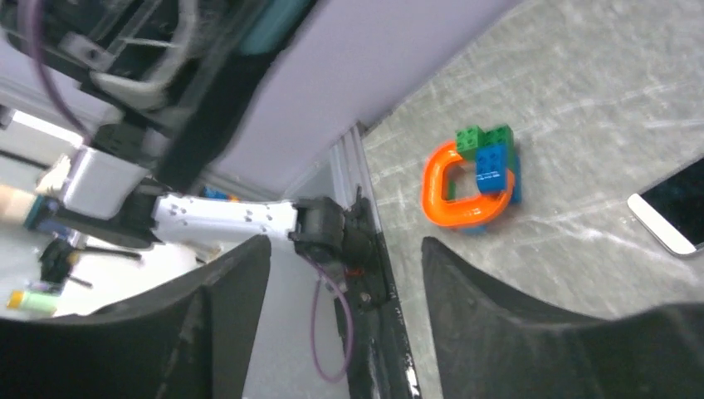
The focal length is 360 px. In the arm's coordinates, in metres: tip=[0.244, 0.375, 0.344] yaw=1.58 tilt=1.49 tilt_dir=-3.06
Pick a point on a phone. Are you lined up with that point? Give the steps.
Phone: at (666, 207)
Going straight down, the gripper lands at: (586, 354)
Gap right in the picture ≈ 0.111 m
Gap up in the picture ≈ 0.115 m
Picture right, in the arm's axes = (cos(yaw), sin(yaw)) = (cos(1.58), sin(1.58)) = (-0.009, 1.000)
Picture up, in the arm's axes = (-sin(yaw), cos(yaw)) = (-1.000, -0.009)
Move = gap right × picture right + gap up × picture up = 0.111 × (-0.009, 1.000) + 0.115 × (-1.000, -0.009) = (-0.116, 0.110) m
Target = tip + move = (0.244, 0.375) + (-0.116, 0.110) = (0.128, 0.485) m
Distance to move = √((-0.116)² + 0.110²) = 0.160 m
Lined up (within 0.02 m)? 0.160 ≥ 0.02, so no
